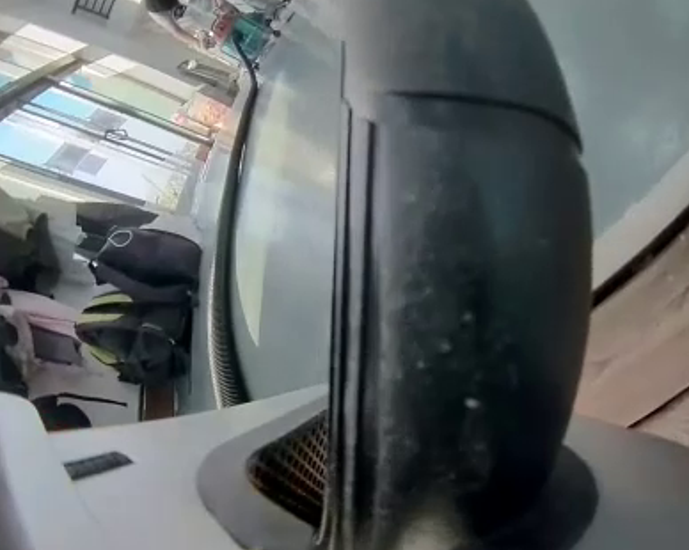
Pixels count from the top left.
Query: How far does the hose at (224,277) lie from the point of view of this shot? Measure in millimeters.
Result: about 543 mm
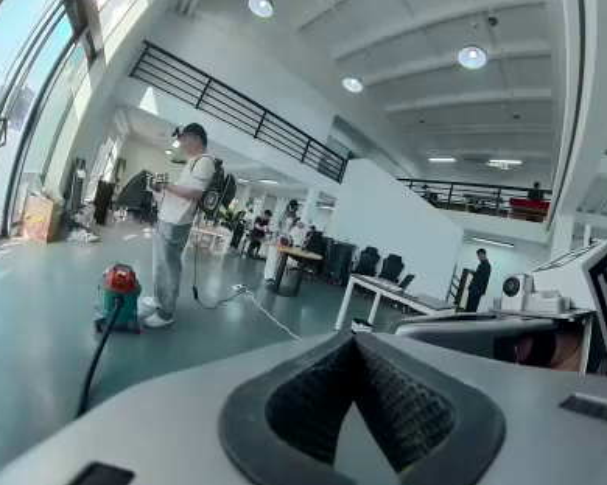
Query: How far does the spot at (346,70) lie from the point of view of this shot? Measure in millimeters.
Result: about 5902 mm
